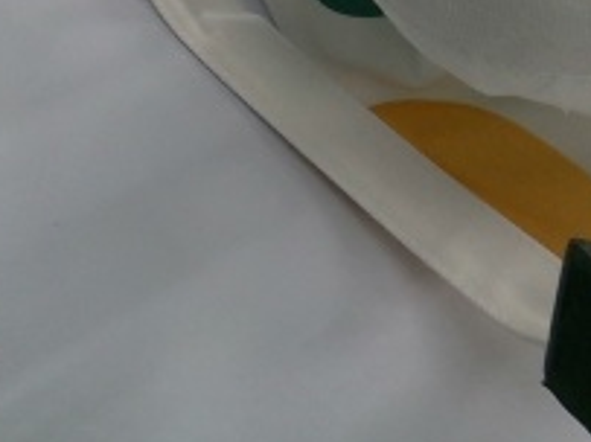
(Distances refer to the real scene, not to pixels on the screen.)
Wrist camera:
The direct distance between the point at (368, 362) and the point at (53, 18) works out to 5.6 in.
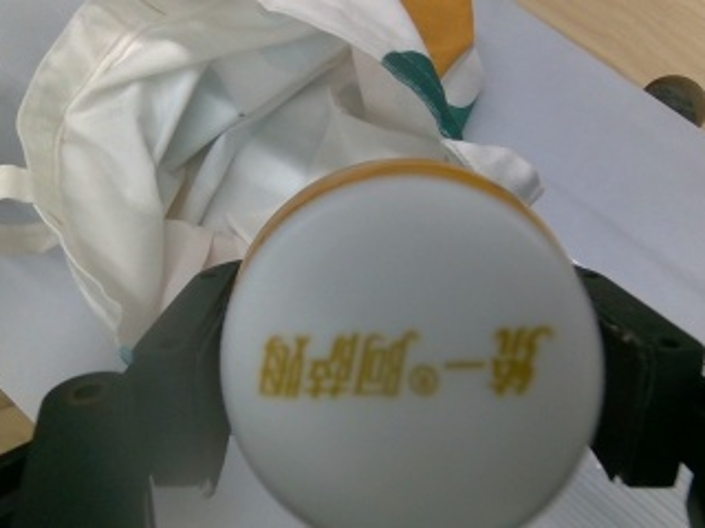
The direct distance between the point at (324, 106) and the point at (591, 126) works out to 7.9 in.
